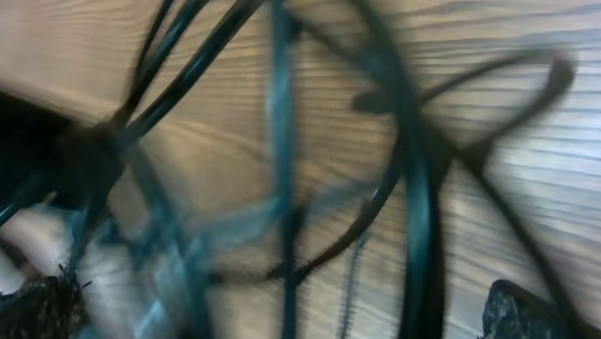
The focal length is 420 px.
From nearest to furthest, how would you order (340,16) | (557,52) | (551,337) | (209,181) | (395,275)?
(551,337) → (557,52) → (395,275) → (340,16) → (209,181)

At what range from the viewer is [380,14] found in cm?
29.2

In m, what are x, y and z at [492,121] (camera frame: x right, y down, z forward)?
(0.113, -0.028, 0.250)

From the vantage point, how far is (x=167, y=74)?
41.4 cm

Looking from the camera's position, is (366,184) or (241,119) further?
(241,119)

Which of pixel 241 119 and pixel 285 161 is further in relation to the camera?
pixel 241 119

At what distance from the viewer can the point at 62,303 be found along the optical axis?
87 mm

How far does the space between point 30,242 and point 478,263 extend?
1.714 feet

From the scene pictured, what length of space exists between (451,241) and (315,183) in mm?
101

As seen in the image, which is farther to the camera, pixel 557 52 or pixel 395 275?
pixel 395 275

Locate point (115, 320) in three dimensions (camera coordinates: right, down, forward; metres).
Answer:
(-0.187, 0.151, 0.421)

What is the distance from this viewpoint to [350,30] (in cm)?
30.4

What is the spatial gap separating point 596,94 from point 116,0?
18.94 inches

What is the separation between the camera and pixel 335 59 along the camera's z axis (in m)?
0.310

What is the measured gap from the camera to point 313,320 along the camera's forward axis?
30.5 centimetres

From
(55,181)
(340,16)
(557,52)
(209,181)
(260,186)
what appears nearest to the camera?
(55,181)

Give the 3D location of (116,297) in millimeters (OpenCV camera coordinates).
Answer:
(-189, 130, 427)

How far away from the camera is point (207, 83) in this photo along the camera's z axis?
0.381 metres

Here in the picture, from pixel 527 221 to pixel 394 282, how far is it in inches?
3.44

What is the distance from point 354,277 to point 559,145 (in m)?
0.148

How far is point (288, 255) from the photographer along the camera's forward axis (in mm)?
320

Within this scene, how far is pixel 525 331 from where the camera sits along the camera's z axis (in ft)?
0.275

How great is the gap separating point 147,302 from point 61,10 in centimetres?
42.2
